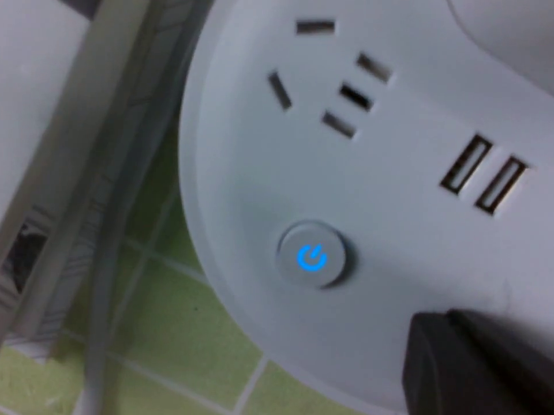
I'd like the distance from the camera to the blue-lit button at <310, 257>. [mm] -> Roughly 117 mm.
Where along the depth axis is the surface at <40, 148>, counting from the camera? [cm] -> Maybe 11.1 cm.
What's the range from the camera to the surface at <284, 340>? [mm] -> Depth: 128 mm.
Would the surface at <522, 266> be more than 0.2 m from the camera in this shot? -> no
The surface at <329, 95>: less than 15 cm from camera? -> yes
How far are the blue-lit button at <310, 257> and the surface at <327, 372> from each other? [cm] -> They're about 3.3 cm apart.
